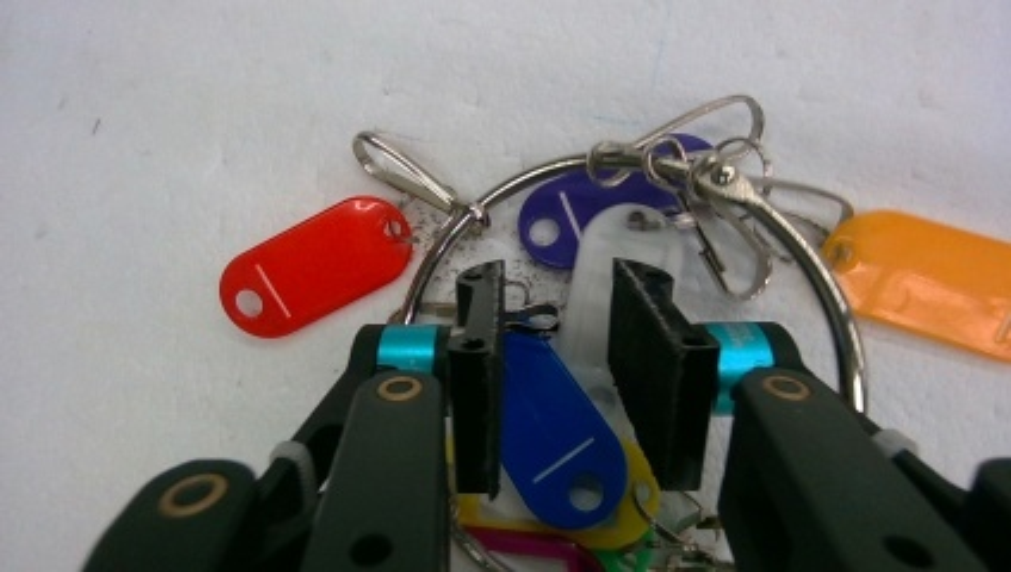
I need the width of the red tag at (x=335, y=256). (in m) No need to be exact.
0.02 metres.

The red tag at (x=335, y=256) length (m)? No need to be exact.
0.05 metres.

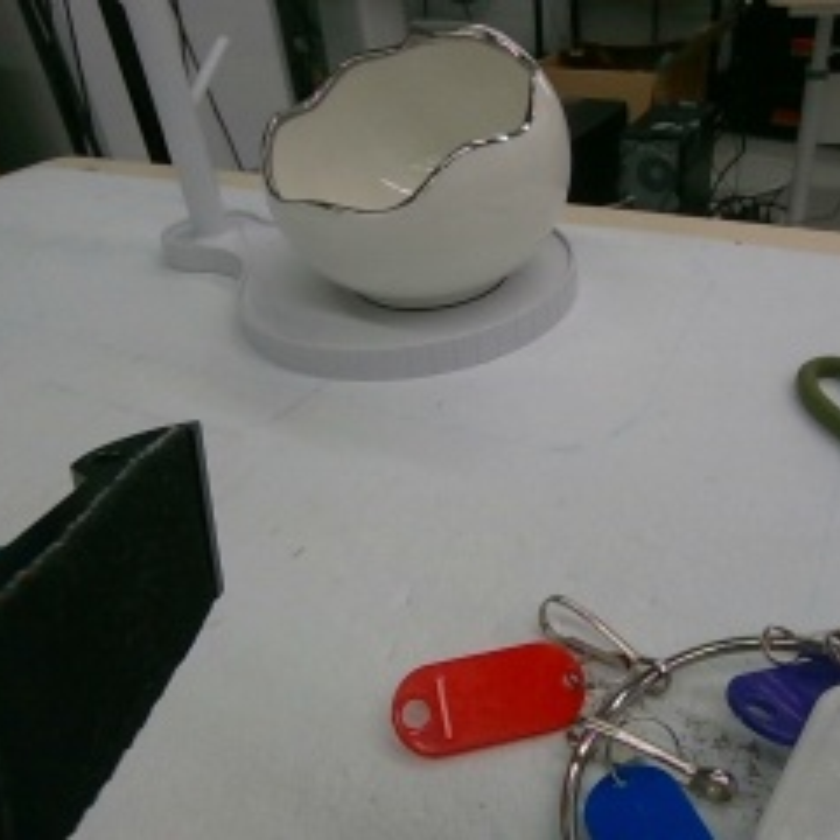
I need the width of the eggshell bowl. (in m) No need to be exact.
0.12 metres.

